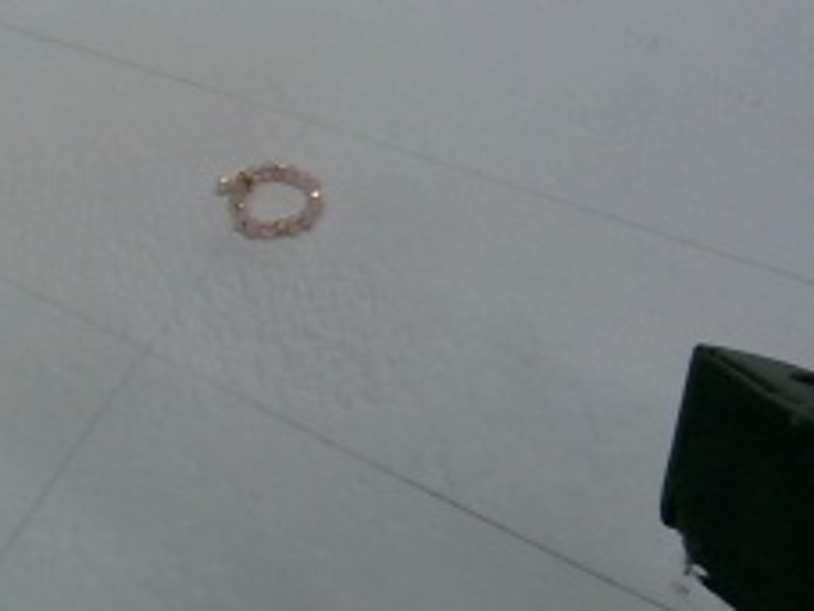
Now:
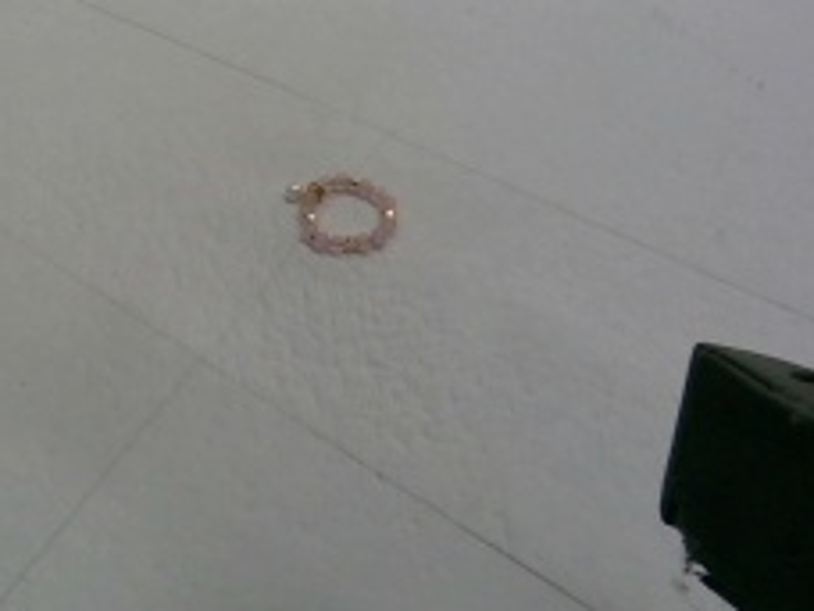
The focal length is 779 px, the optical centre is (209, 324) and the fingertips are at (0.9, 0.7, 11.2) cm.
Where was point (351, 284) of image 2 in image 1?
[284, 264]
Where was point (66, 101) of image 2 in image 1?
[0, 121]
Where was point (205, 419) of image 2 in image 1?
[154, 406]
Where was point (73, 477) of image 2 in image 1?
[30, 474]
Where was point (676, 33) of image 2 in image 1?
[573, 3]
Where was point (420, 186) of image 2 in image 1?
[343, 166]
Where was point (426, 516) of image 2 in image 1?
[371, 474]
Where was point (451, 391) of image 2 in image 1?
[387, 354]
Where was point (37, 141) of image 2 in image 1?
out of view
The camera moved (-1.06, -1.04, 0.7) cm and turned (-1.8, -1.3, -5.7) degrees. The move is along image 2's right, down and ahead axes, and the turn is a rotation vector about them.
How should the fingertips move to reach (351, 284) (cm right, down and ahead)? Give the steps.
Same point in image 1: (284, 264)
Lens distortion: small
Corrected for the turn = (284, 264) rotated by (1.8, 1.3, 5.7) degrees = (309, 248)
Parallax in x = 309 − 351 = -42 px
Pixels from centre = 309 − 209 = 100 px
Depth = (focal length × move right − pixels from centre × move ahead) ÷ parallax = (779 × (-1.06) − 100 × 0.7) ÷ (-42) = (-825.74 − 70) ÷ (-42) = -895.74 ÷ (-42) = 21.3 cm
Right of the camera = (x − centre x) × depth ÷ focal length = (351 − 209) × 21.3 ÷ 779 = 3.9 cm
Down from the camera = (y − centre y) × depth ÷ focal length = (284 − 324) × 21.3 ÷ 779 = -1.1 cm
From the fingertips = (right, down, depth) − fingertips = (3.9, -1.1, 21.3) − (0.9, 0.7, 11.2) = (3.0, -1.8, 10.1) cm
Between the fingers? no
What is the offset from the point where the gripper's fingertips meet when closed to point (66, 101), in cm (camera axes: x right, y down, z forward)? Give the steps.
Same point in image 1: (0, 121)
Lens distortion: small
Corrected for the turn = (0, 121) rotated by (1.8, 1.3, 5.7) degrees = (39, 77)
Parallax in x = 39 − 66 = -27 px
Pixels from centre = 39 − 209 = -170 px
Depth = (focal length × move right − pixels from centre × move ahead) ÷ parallax = (779 × (-1.06) − (-170) × 0.7) ÷ (-27) = (-825.74 − (-119)) ÷ (-27) = -706.74 ÷ (-27) = 26.2 cm
Right of the camera = (x − centre x) × depth ÷ focal length = (66 − 209) × 26.2 ÷ 779 = -4.8 cm
Down from the camera = (y − centre y) × depth ÷ focal length = (101 − 324) × 26.2 ÷ 779 = -7.5 cm
From the fingertips = (right, down, depth) − fingertips = (-4.8, -7.5, 26.2) − (0.9, 0.7, 11.2) = (-5.7, -8.2, 15.0) cm
Between the fingers? no
